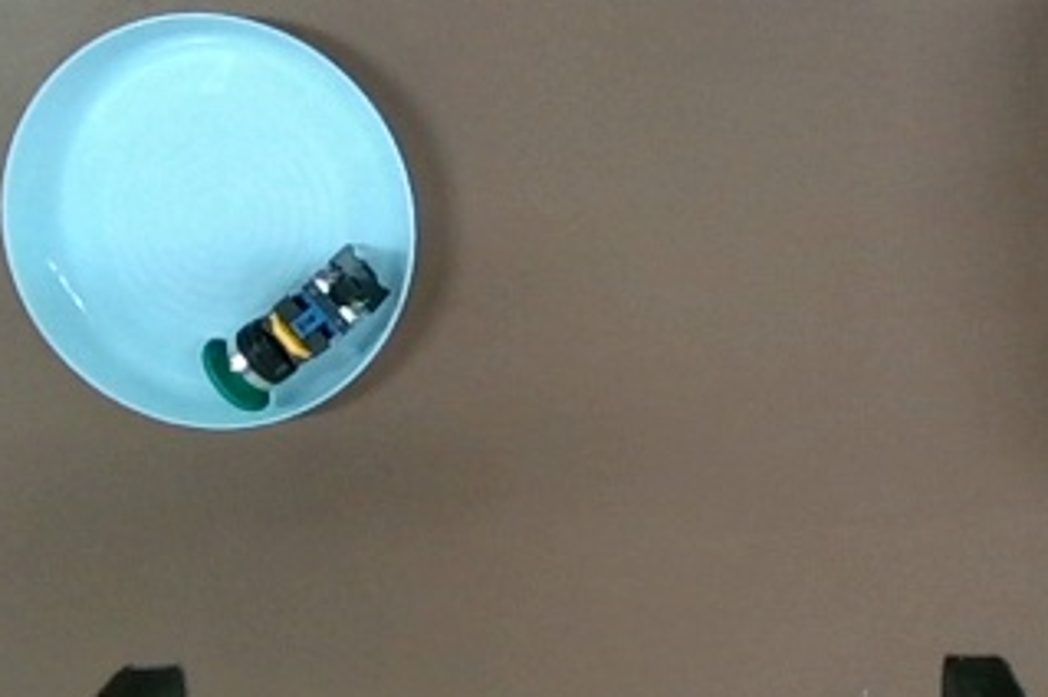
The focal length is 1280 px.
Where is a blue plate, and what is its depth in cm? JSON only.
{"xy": [195, 162], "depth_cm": 57.0}
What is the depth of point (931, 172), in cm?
55.7
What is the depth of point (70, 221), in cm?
57.6
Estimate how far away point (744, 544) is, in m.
0.587
